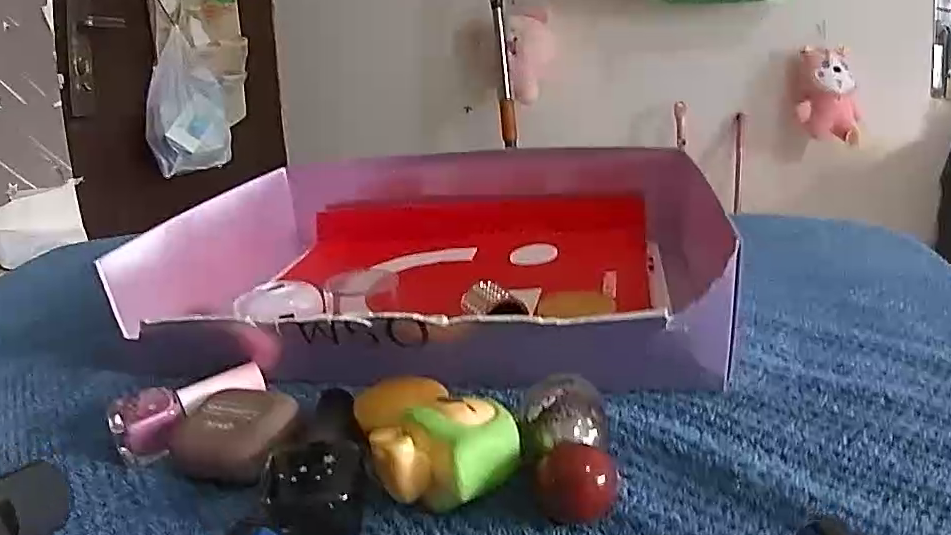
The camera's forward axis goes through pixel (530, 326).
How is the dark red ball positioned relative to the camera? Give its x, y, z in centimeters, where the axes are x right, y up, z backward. (1.2, -3.9, -18.3)
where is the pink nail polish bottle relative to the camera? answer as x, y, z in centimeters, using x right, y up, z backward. (-16.5, -3.0, -21.9)
